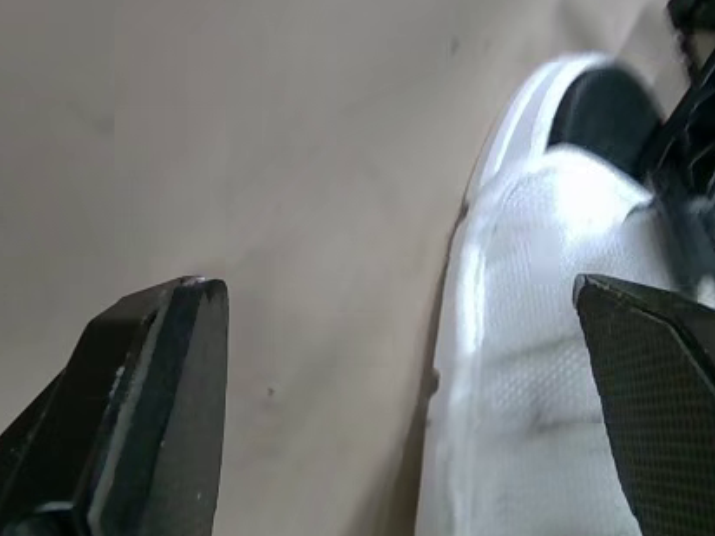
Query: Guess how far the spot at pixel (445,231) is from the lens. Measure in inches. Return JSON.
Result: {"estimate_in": 5.8}
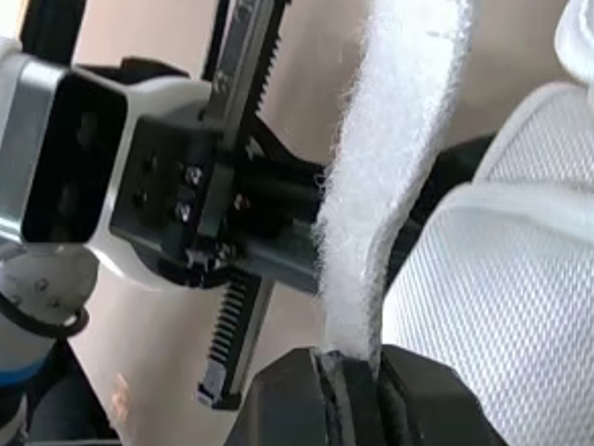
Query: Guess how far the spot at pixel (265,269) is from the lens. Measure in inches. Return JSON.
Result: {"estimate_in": 8.6}
